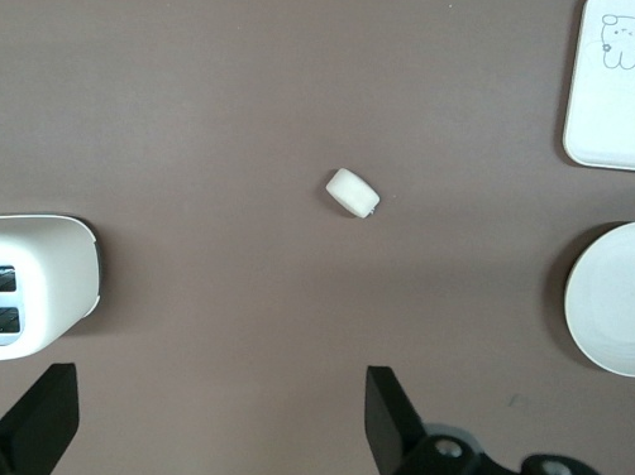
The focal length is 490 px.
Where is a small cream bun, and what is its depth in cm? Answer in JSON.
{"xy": [354, 191], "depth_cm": 57.8}
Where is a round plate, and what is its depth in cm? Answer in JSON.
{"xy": [611, 298], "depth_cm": 61.9}
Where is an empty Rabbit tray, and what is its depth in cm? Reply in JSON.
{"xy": [614, 78], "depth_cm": 59.7}
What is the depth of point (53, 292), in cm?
47.9
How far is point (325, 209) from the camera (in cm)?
61.5
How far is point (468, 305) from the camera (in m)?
0.624
